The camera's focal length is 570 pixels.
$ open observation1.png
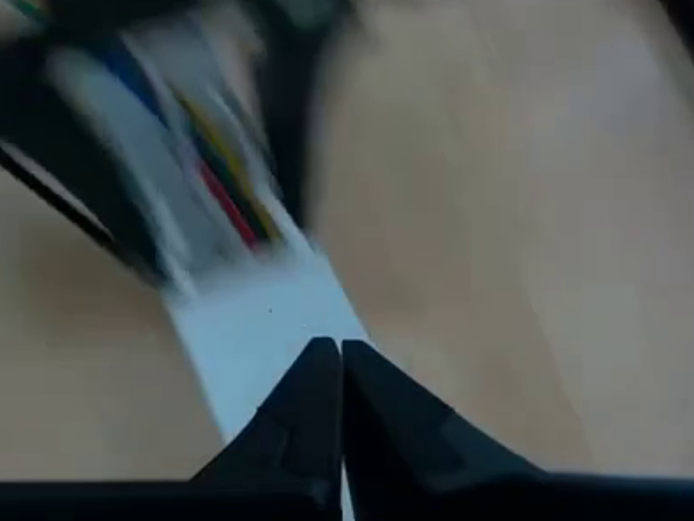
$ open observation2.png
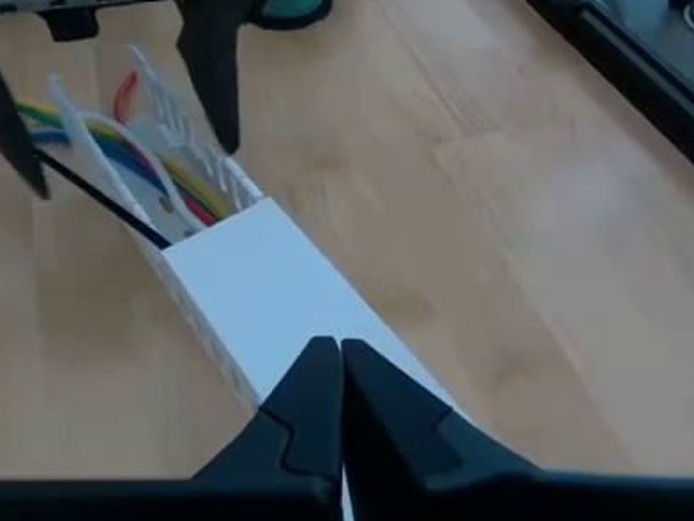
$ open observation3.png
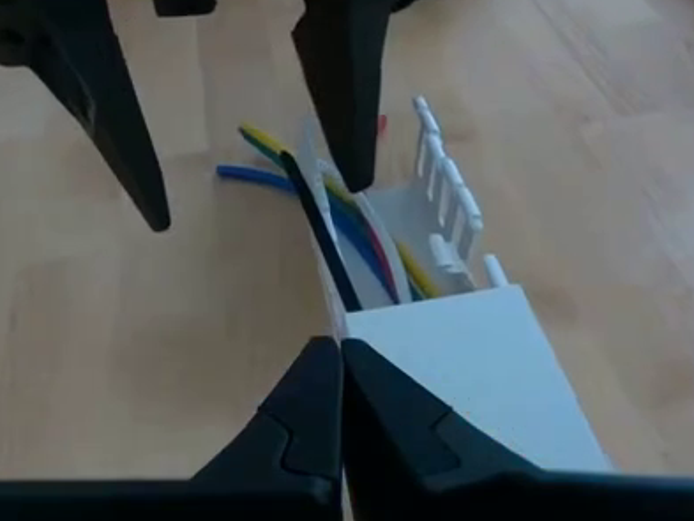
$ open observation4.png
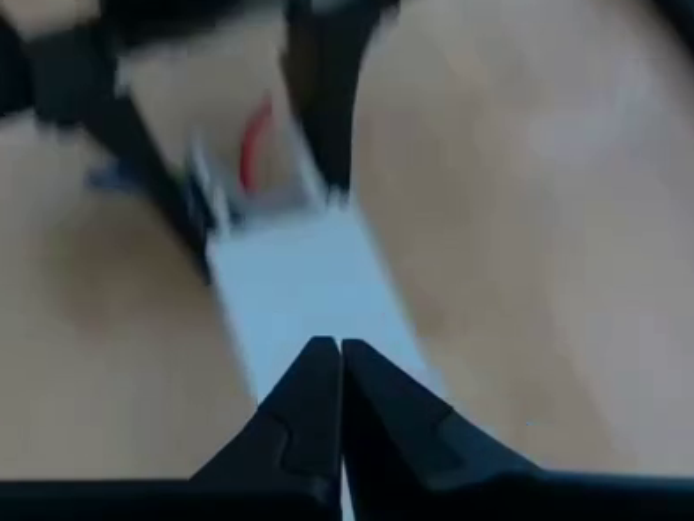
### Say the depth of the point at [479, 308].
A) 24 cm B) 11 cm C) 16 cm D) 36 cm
A

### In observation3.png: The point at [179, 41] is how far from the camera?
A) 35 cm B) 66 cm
A

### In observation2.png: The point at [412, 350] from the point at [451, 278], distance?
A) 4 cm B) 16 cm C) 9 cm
A

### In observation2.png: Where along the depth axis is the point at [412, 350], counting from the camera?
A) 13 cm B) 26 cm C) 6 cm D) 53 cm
B

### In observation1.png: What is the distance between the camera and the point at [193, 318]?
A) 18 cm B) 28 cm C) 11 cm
A

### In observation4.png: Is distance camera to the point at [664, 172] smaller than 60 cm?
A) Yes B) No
A

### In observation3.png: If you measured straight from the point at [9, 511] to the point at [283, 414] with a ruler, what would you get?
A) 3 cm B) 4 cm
B

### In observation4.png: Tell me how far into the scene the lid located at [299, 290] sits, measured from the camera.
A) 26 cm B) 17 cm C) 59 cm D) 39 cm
B

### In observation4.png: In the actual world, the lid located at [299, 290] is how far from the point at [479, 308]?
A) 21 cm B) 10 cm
B

